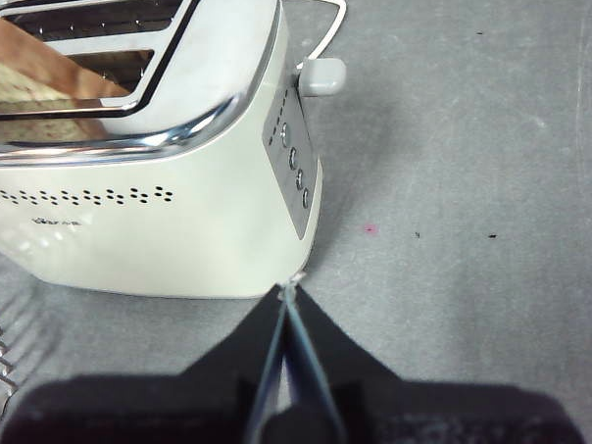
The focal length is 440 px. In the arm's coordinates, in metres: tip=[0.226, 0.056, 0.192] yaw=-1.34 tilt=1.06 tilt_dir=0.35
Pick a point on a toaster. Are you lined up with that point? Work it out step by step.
Toaster: pixel (175, 188)
Spot straight below the gripper: (352, 432)
Offset right in the image ≈ -0.066 m
Offset up in the image ≈ 0.079 m
Image right, in the arm's axes = (cos(yaw), sin(yaw)) = (cos(-1.34), sin(-1.34)) = (0.229, -0.973)
Image up, in the arm's axes = (-sin(yaw), cos(yaw)) = (0.973, 0.229)
Move = offset right * image right + offset up * image up = -0.066 * (0.229, -0.973) + 0.079 * (0.973, 0.229) = (0.062, 0.082) m
New position = tip + move = (0.226, 0.056) + (0.062, 0.082) = (0.288, 0.138) m
Length of the move = sqrt(0.062^2 + 0.082^2) = 0.103 m
Lined up (within 0.02 m)? 0.103 >= 0.02, so no
